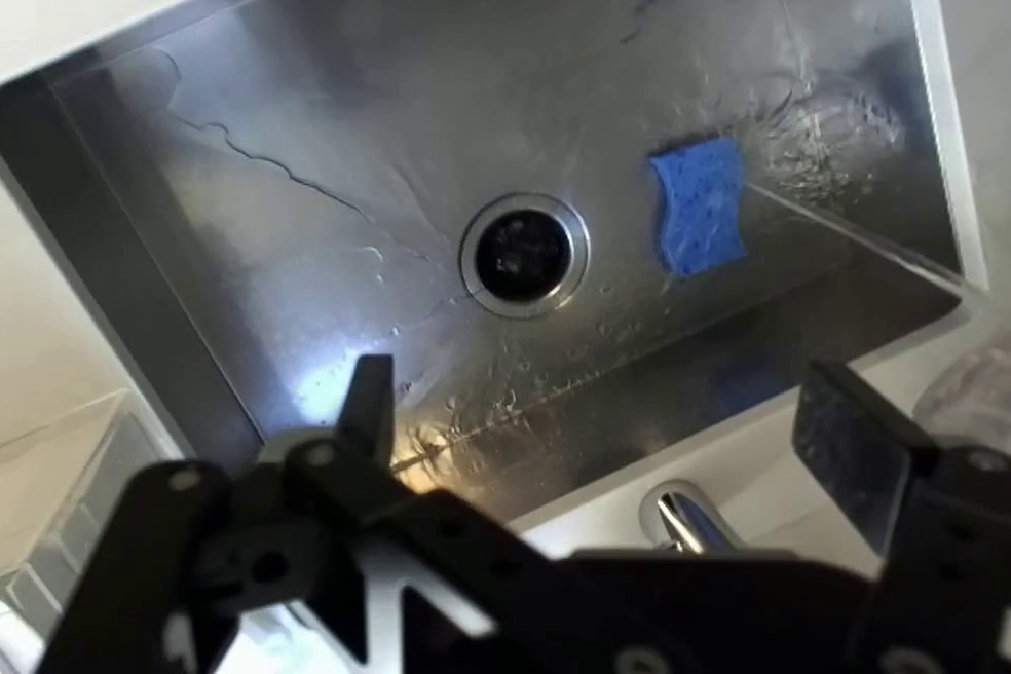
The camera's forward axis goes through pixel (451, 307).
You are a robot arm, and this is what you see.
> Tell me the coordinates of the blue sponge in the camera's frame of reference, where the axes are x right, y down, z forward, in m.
(0.212, -0.118, 0.644)
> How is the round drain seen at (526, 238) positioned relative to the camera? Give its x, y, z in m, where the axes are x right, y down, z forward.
(0.066, -0.060, 0.666)
